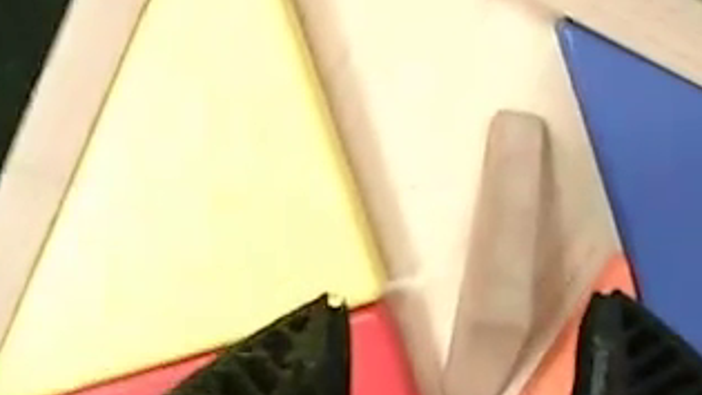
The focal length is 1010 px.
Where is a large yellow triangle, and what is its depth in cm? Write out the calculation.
Pixel: (210, 215)
Edges: (96, 127), (373, 245)
Span in pixels = sqrt((373 - 96)**2 + (245 - 127)**2) = 301 px
Actual span ~ 4.6 cm
Distance = focal length * actual span / span in pixels = 1010 * 4.6 / 301 = 15.4 cm
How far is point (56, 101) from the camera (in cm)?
15.6
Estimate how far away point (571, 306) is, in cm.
16.3
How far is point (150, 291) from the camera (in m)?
0.161
